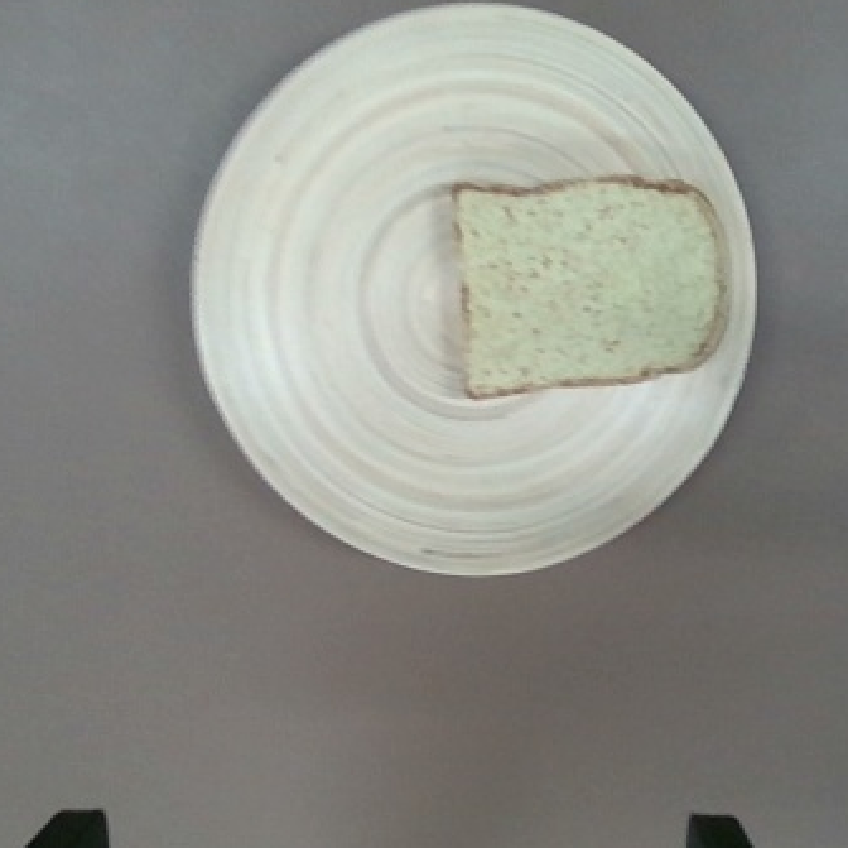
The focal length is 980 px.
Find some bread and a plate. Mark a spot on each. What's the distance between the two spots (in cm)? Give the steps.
Bread: pixel (594, 283), depth ≈ 52.6 cm
Plate: pixel (326, 251), depth ≈ 53.6 cm
Offset across the image ≈ 14.7 cm
Depth offset = 53.6 - 52.6 = 1.0 cm
Total distance = √(offset across the image² + depth offset²) = √(14.7² + 1.0²) = 14.7 cm
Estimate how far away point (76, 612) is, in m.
0.606
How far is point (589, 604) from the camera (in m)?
0.622
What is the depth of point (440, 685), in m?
0.632
